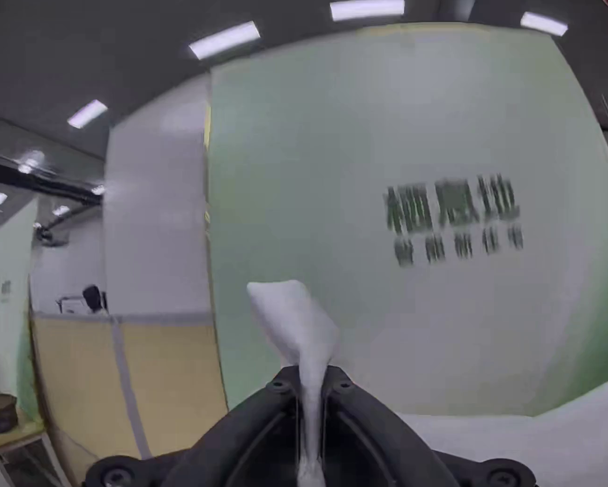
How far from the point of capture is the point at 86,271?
4981mm

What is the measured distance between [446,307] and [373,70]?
0.61m

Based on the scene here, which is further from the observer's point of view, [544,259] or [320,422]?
[544,259]

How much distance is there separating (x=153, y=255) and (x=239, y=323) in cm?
34.2

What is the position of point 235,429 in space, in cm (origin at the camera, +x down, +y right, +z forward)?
(5.3, -2.0, 6.3)

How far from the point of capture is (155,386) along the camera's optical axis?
62.7 cm

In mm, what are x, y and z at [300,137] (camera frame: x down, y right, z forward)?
(-256, -10, 615)

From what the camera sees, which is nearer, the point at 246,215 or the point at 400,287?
the point at 400,287

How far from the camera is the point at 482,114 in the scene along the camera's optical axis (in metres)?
0.51

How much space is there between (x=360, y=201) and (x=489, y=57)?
60.4 cm

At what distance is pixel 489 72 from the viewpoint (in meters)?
0.51

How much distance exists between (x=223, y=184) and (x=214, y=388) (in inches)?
20.33

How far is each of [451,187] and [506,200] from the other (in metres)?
0.14

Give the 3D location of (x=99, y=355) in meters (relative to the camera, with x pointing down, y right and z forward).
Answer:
(0.389, -0.735, 0.712)

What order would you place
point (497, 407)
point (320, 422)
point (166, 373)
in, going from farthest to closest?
1. point (166, 373)
2. point (497, 407)
3. point (320, 422)

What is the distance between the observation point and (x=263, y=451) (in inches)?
2.47

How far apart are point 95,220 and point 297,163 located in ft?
21.92

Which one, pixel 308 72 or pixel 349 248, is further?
pixel 308 72

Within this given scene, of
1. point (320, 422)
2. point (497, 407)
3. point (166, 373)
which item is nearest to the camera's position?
point (320, 422)

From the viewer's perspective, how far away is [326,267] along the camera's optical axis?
0.56m

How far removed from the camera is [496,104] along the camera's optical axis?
50.3 cm

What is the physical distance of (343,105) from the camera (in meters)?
0.60

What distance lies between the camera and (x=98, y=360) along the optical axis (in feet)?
2.34
